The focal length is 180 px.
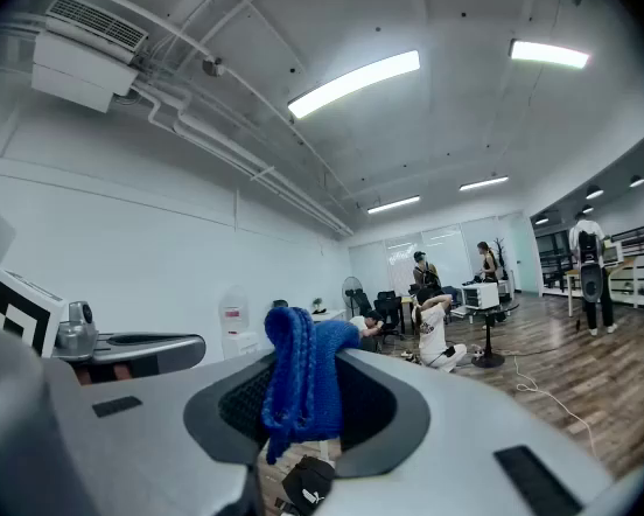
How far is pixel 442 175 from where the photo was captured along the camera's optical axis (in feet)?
12.322

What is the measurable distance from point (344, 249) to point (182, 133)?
16.369ft

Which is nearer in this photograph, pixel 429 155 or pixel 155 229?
pixel 155 229

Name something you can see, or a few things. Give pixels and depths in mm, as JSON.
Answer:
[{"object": "bunched blue cloth", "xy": [303, 374], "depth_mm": 81}]

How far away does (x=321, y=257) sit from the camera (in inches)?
168.52

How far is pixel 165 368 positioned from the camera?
9.1 cm

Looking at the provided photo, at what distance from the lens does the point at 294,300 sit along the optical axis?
3031 millimetres

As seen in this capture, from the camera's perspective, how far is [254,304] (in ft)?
7.324

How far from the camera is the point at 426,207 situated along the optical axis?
177.25 inches

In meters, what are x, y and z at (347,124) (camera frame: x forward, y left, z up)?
(2.520, -0.434, 2.186)

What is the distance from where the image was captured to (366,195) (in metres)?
4.669

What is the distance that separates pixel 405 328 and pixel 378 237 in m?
2.639

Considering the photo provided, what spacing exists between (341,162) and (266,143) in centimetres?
167.6

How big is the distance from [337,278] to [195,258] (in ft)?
12.442

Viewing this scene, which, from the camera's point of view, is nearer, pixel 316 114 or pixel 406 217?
pixel 316 114

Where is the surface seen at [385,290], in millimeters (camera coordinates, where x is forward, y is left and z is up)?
(4906, -1832, -911)

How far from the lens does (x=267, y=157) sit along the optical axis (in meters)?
2.710

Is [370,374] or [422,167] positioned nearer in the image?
[370,374]
